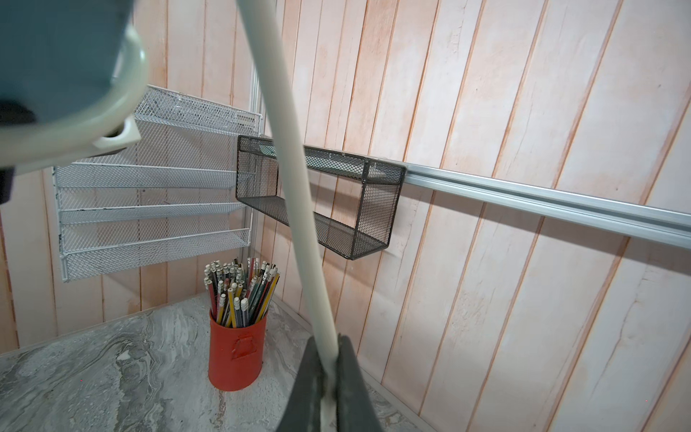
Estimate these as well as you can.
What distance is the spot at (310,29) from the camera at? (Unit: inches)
22.4 in.
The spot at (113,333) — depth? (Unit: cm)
47.0 cm.
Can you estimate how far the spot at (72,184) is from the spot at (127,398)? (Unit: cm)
33.0 cm.
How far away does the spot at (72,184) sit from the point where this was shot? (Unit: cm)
39.6 cm.
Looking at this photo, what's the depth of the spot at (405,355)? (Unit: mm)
464 mm.
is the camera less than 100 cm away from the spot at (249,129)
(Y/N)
Y.
